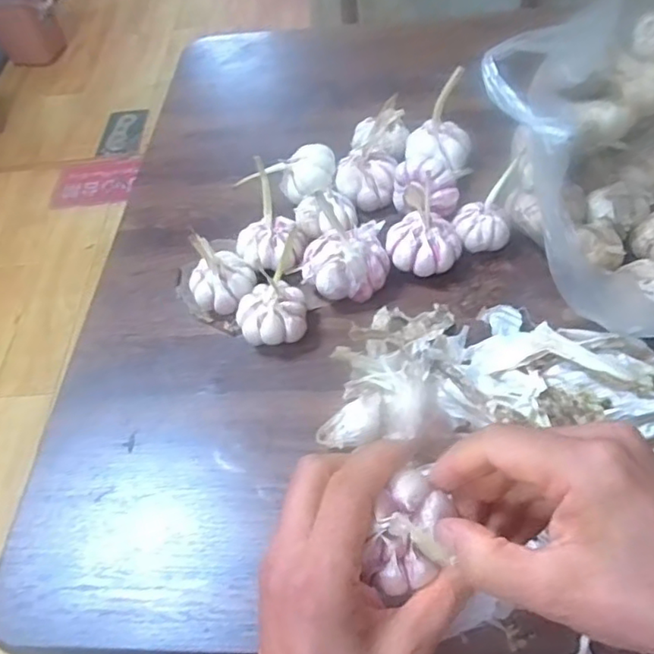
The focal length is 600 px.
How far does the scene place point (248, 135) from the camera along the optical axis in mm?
630

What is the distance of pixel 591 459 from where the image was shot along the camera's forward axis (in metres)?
0.213

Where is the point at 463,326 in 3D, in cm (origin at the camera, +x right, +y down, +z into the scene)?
(10.0, 0.0, 43.5)

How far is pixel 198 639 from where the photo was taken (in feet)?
1.103

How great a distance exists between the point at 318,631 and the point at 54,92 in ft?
8.651

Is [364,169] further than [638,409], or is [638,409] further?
[364,169]

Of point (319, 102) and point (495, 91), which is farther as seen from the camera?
point (319, 102)

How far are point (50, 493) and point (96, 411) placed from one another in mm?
63

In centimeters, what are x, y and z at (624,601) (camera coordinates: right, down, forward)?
(10.4, 9.5, 20.3)

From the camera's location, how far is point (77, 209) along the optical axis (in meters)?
1.768

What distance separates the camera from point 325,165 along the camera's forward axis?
0.522 m

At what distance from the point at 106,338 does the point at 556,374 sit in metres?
0.338

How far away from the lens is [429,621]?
0.243 m

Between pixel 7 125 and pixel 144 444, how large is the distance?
233.7cm

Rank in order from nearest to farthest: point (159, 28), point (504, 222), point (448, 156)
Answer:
point (504, 222)
point (448, 156)
point (159, 28)

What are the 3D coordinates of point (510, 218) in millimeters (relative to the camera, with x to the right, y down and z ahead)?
(145, -86, 475)

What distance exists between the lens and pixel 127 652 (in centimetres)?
33.9

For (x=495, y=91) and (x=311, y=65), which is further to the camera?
(x=311, y=65)

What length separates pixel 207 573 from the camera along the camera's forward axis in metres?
0.359

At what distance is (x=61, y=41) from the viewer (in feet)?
8.312

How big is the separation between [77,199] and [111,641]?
167.6 centimetres

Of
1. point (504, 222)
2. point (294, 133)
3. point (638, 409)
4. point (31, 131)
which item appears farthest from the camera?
point (31, 131)

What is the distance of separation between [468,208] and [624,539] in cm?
32.4
